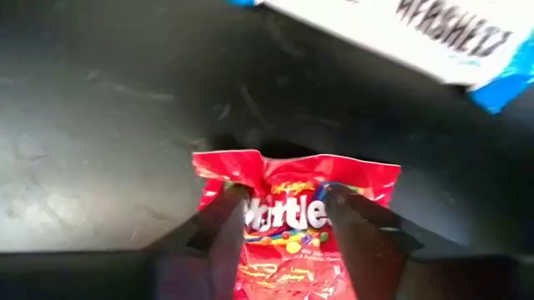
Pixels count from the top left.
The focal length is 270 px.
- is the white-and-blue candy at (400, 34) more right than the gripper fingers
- Yes.
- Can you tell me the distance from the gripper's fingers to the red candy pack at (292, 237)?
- Approximately 1.7 cm.
